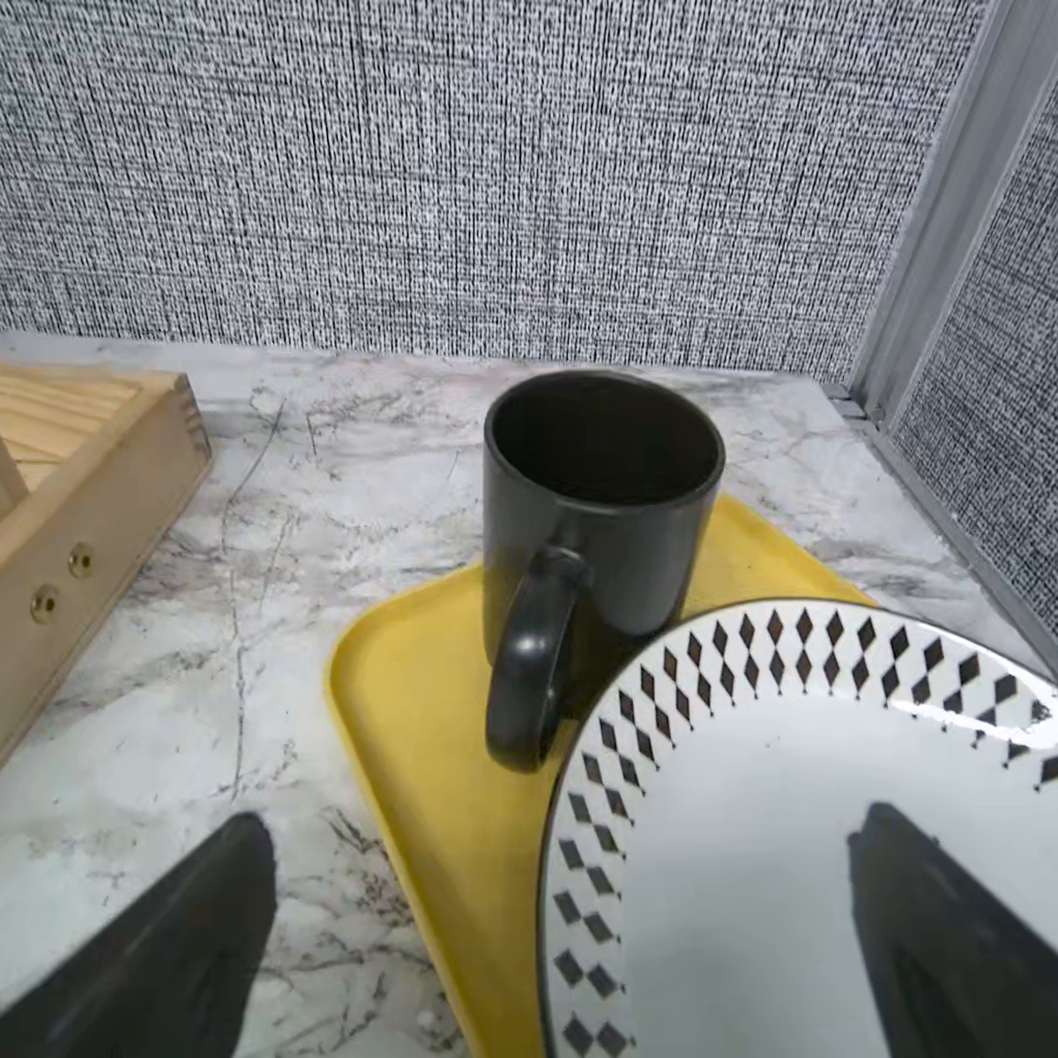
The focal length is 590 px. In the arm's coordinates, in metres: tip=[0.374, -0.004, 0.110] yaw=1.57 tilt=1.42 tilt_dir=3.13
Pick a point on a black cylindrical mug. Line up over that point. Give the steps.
Black cylindrical mug: pixel (601, 446)
Going straight down, the gripper lands at: (549, 983)
Error right in the picture ~ 0.015 m
Error up in the picture ~ 0.159 m
Picture right, in the arm's axes = (cos(yaw), sin(yaw)) = (cos(1.57), sin(1.57)) = (0.001, 1.000)
Picture up, in the arm's axes = (-sin(yaw), cos(yaw)) = (-1.000, 0.001)
Move = error right * picture right + error up * picture up = 0.015 * (0.001, 1.000) + 0.159 * (-1.000, 0.001) = (-0.159, 0.015) m
New position = tip + move = (0.374, -0.004) + (-0.159, 0.015) = (0.215, 0.011) m
Length of the move = sqrt((-0.159)**2 + 0.015**2) = 0.160 m
Lined up before the move (within 0.02 m)? 0.160 >= 0.02, so no
